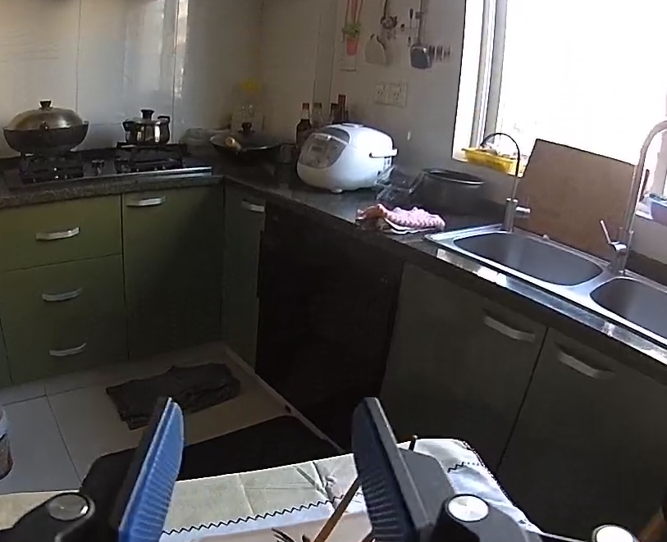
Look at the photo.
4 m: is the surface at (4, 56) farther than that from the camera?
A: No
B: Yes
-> A
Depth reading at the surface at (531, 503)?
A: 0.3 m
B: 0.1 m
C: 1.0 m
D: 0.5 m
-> C
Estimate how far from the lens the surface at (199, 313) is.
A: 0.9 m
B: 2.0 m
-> B
